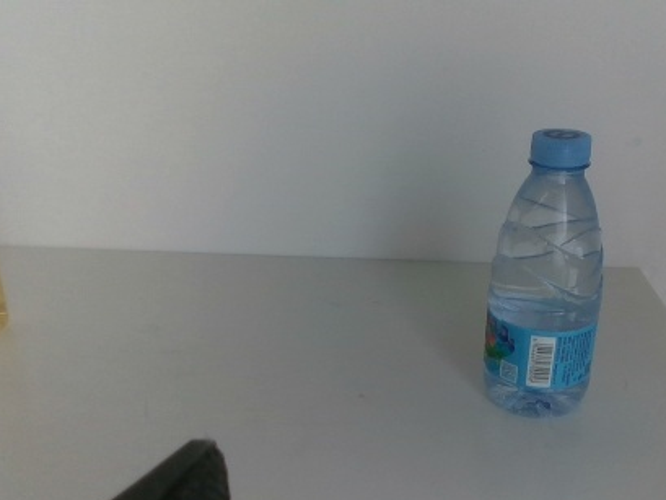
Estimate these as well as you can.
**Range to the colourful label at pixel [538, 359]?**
about 424 millimeters

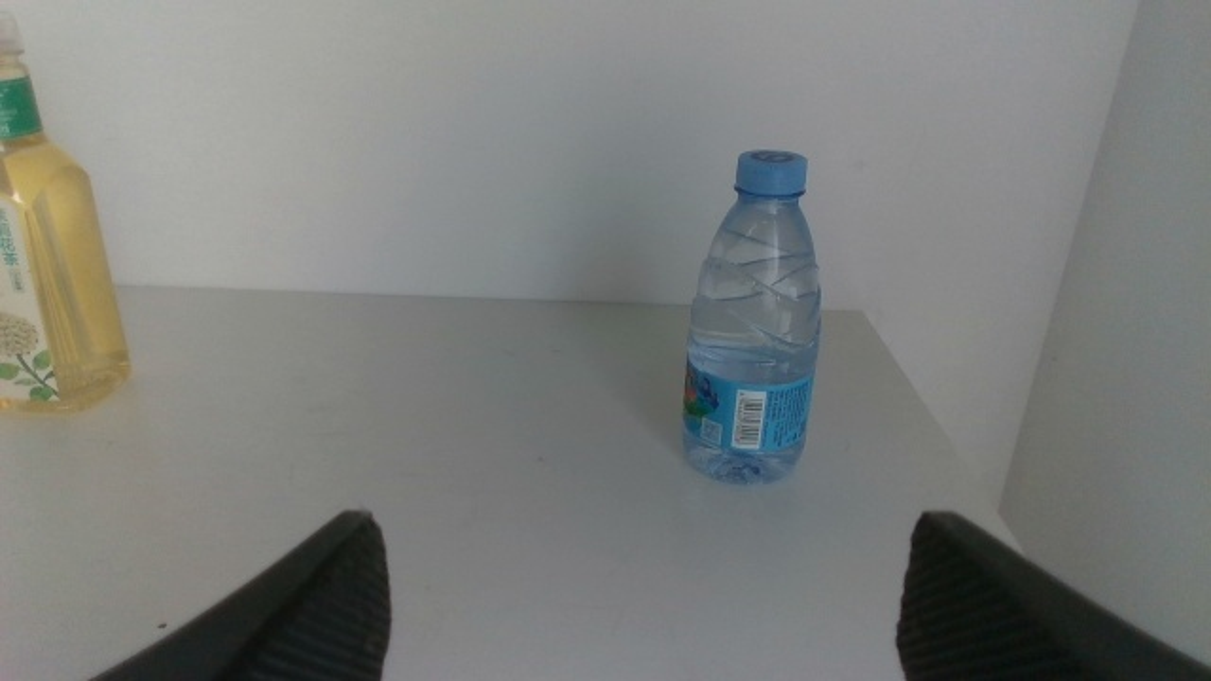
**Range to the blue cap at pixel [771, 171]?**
about 384 millimeters

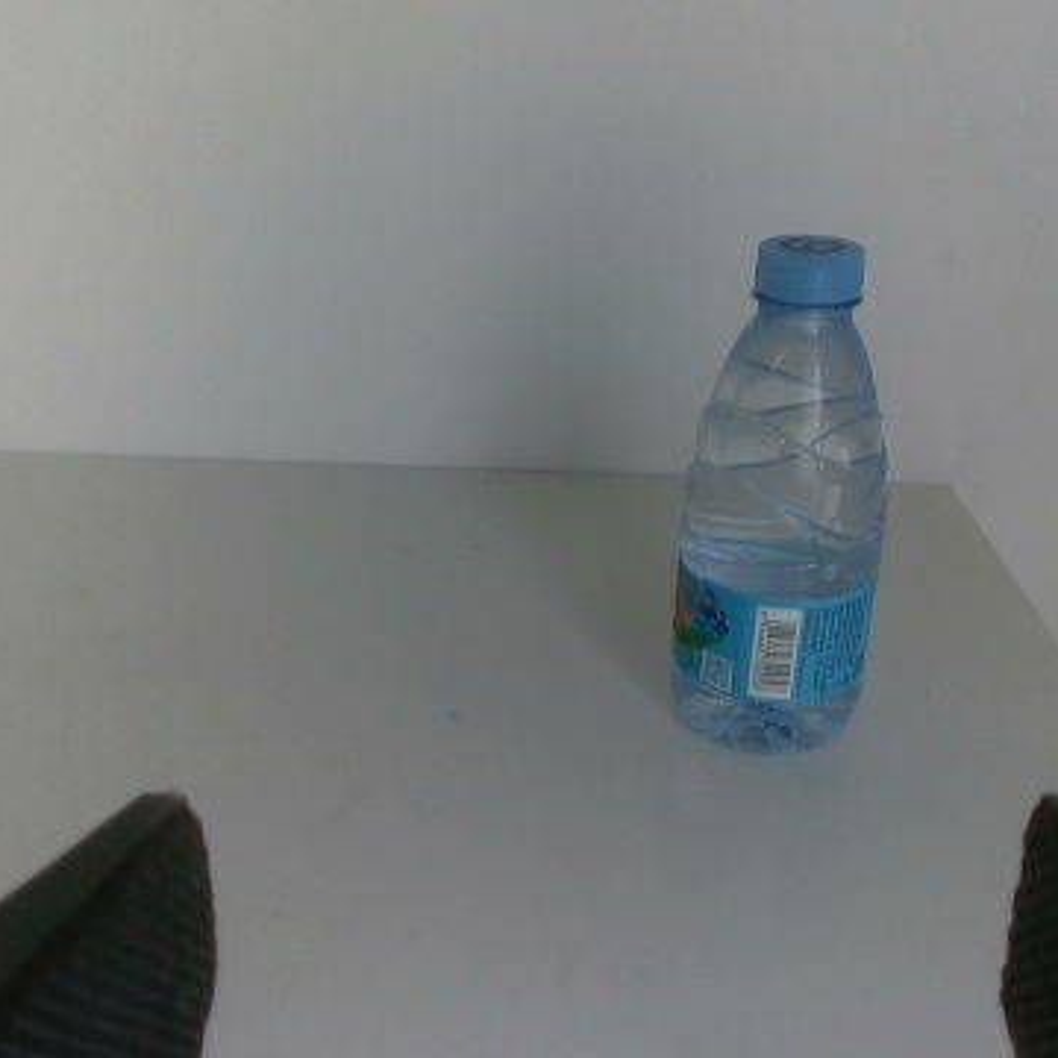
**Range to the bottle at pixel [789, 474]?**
about 405 millimeters

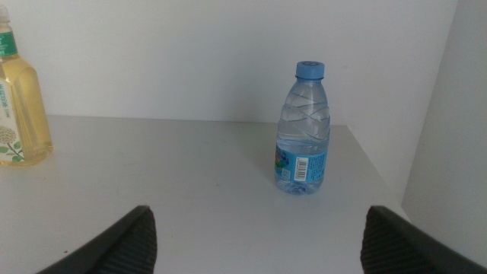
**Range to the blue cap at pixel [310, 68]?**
about 384 millimeters

